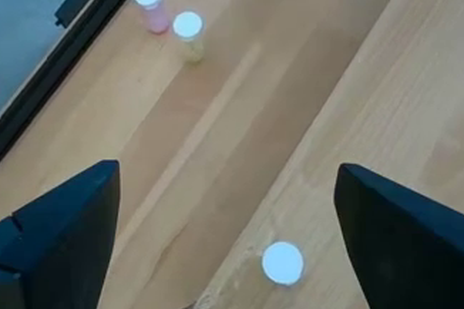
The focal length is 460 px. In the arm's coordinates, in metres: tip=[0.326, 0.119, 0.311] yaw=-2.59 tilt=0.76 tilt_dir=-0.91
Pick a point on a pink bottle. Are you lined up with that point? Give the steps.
Pink bottle: at (151, 3)
Spot straight below the gripper: (238, 269)
Offset right in the image ≈ -0.072 m
Offset up in the image ≈ 0.237 m
Image right, in the arm's axes = (cos(yaw), sin(yaw)) = (cos(-2.59), sin(-2.59)) = (-0.852, -0.524)
Image up, in the arm's axes = (-sin(yaw), cos(yaw)) = (0.524, -0.852)
Move = offset right * image right + offset up * image up = -0.072 * (-0.852, -0.524) + 0.237 * (0.524, -0.852) = (0.186, -0.164) m
Goal = tip + move = (0.326, 0.119) + (0.186, -0.164) = (0.512, -0.045) m
Distance to move = sqrt(0.186^2 + (-0.164)^2) = 0.248 m
Lined up (within 0.02 m)? 0.248 >= 0.02, so no
